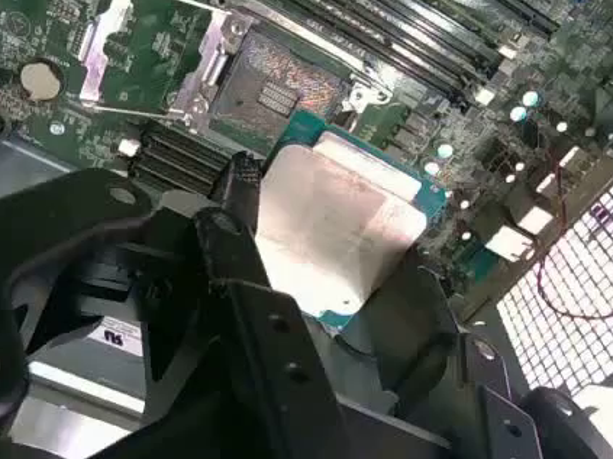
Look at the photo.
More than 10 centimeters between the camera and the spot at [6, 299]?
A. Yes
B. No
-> B. No
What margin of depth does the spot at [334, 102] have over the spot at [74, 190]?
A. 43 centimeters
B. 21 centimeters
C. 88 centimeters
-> B. 21 centimeters
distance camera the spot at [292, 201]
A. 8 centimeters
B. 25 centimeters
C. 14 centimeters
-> C. 14 centimeters
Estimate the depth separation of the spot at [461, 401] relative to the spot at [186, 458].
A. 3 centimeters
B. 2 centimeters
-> A. 3 centimeters
